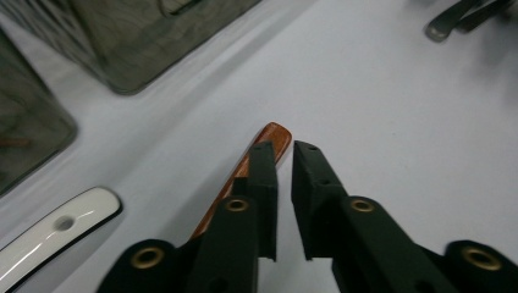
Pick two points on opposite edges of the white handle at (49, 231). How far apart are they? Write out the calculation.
Actual size ≈ 1.3 cm
Edge pixels: (41, 220), (61, 248)
Size in the image = √((61 - 41)² + (248 - 220)²) = 34 px
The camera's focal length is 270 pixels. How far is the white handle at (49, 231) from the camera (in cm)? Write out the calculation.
Depth = focal length × actual size / size in the image = 270 × 1.3 / 34 = 10.3 cm
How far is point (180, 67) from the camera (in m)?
0.16
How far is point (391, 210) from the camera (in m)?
0.14
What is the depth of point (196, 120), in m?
0.14
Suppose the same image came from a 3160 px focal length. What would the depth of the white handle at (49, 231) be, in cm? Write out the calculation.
Depth = focal length × actual size / size in the image = 3160 × 1.3 / 34 = 120.8 cm
